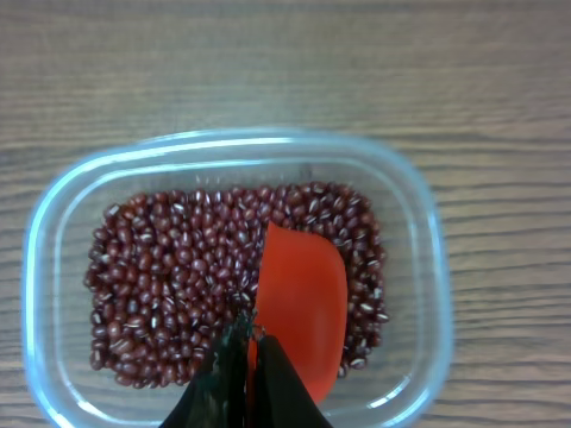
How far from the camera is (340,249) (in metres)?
0.184

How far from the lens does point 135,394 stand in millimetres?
173

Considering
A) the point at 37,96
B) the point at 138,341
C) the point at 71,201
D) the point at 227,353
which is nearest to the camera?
the point at 227,353

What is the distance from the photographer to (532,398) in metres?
0.219

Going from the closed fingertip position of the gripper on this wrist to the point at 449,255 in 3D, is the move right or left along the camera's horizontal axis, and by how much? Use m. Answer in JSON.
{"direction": "right", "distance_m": 0.099}

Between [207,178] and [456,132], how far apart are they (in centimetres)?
15.0

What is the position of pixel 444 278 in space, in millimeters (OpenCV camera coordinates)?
(58, 24, 145)

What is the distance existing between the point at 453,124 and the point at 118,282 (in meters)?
0.202

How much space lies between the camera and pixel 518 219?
0.750 feet

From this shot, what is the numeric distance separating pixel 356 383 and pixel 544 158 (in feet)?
0.549

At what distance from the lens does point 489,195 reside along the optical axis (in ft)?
0.751

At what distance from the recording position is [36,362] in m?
0.132

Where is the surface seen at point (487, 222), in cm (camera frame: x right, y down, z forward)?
(11.4, 0.5, 22.7)

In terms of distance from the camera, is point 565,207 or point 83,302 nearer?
point 83,302

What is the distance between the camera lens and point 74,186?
0.141 meters

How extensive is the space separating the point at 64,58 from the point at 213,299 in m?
0.168

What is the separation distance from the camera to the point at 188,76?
22.2cm

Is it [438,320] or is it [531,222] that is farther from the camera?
[531,222]

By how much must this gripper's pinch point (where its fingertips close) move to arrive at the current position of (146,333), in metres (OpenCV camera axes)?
(-0.054, 0.019, 0.074)

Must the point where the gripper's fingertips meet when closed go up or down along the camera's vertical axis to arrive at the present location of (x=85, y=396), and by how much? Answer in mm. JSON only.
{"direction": "down", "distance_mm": 43}

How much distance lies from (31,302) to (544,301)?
0.254 metres

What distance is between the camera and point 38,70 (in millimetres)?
216

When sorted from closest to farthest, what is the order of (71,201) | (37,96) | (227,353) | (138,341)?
(227,353) → (71,201) → (138,341) → (37,96)

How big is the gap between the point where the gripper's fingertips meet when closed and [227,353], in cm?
1.8

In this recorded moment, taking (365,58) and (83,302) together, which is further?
(365,58)

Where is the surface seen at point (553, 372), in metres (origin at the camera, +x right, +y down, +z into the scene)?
(0.146, 0.087, 0.221)
